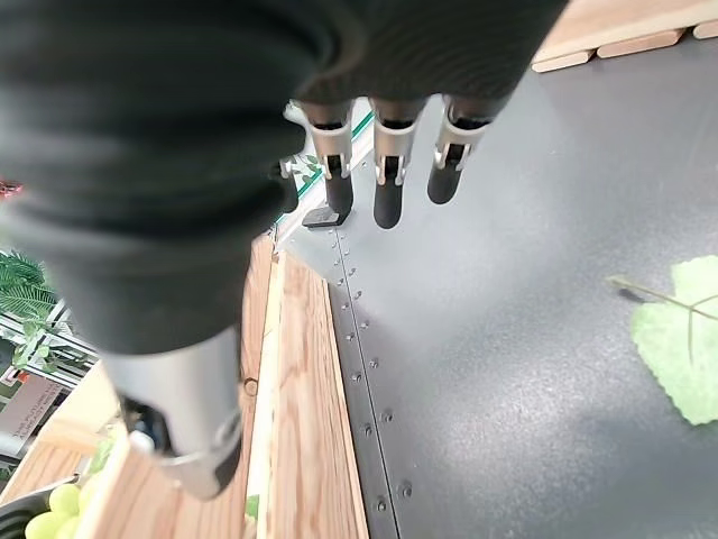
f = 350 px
Quick one: depth of the point at (x=175, y=45) (metres)?
Answer: around 0.041 m
Give an estimate of the distance between the point at (x=599, y=341) and the point at (x=583, y=332). (in metres)
Answer: around 0.009 m
Kindly provide the distance between the point at (x=674, y=26) and the point at (x=586, y=217). (in metres)
Answer: around 0.153 m
Along the camera's depth axis, how much farther is the point at (x=674, y=26) than the point at (x=583, y=332) (metres)?
Answer: around 0.054 m
Which one is less deep in the scene, the point at (x=586, y=217) or the point at (x=624, y=474)?
Answer: the point at (x=624, y=474)
Camera-to-point at (x=708, y=449) range (metres)?
Answer: around 0.121 m
How far into the scene is the point at (x=599, y=341), counting from the camera (metres)?
Answer: around 0.168 m
Please determine how far apart the point at (x=175, y=45) and the point at (x=624, y=474) are. (in metres)
Answer: around 0.186 m
